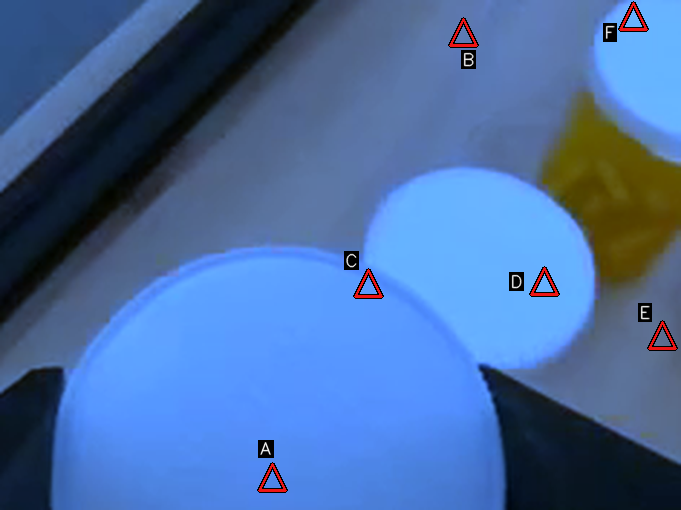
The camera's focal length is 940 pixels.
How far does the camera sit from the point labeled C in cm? Depth: 9.5 cm.
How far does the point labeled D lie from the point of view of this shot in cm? Roughly 19.3 cm.
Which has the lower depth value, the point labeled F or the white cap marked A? The white cap marked A is closer to the camera.
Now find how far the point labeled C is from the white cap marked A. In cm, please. Around 2.1 cm, point to point.
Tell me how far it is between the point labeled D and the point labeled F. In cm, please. Estimated: 7.7 cm.
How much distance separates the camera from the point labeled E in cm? I'd say 27.1 cm.
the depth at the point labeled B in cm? Its depth is about 31.7 cm.
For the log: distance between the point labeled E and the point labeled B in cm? Approximately 11.5 cm.
